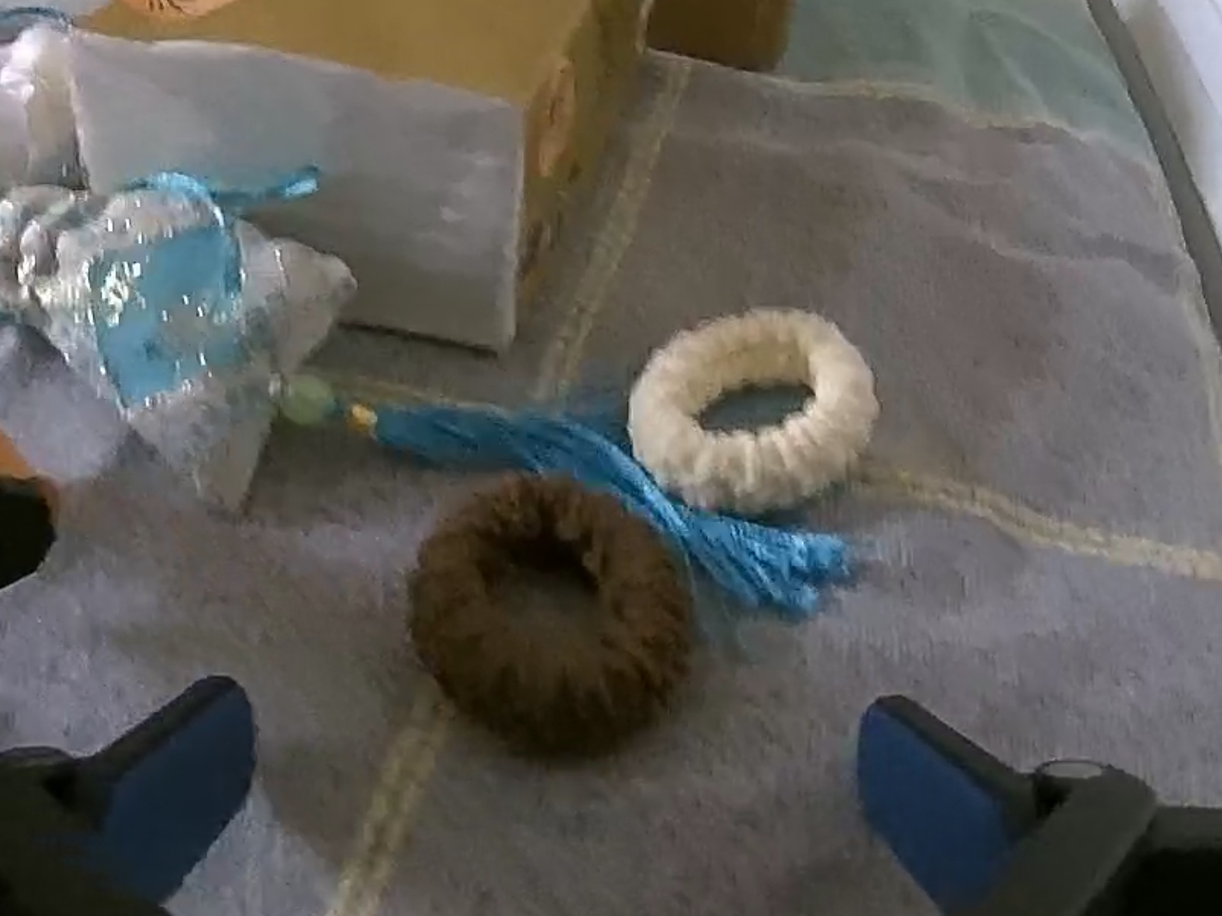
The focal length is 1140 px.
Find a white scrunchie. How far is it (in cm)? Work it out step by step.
Position in the image: (744, 472)
Edge pixels: (633, 441), (873, 386)
Size in the image = √((873 − 633)² + (441 − 386)²) = 246 px
Physical size ≈ 4.5 cm
Distance = focal length × physical size / size in the image = 1140 × 4.5 / 246 = 20.9 cm
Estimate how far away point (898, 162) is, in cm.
27.3
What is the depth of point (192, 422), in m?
0.188
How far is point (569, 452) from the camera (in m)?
0.203
